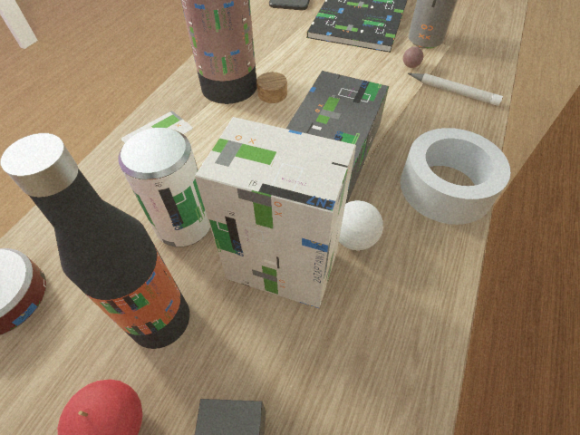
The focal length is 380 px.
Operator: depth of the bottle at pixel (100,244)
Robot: Around 24.0 cm
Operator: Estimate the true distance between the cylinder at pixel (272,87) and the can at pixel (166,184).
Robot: Around 28.3 cm
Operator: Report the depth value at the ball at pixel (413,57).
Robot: Around 60.4 cm
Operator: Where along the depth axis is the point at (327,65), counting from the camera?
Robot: Around 63.4 cm
